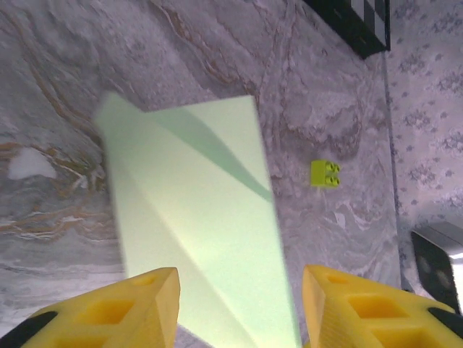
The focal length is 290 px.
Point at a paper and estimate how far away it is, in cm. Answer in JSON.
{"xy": [195, 217], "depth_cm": 15.4}
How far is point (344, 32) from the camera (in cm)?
42.3
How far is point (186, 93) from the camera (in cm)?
23.2
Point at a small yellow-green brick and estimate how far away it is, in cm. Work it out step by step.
Pixel: (326, 173)
Edges: (309, 173), (338, 173)
Span in the image = 338 − 309 = 29 px
Real span ≈ 3.5 cm
Depth = focal length × real span ÷ span in the image = 290 × 3.5 ÷ 29 = 35.0 cm
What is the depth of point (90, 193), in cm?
17.8
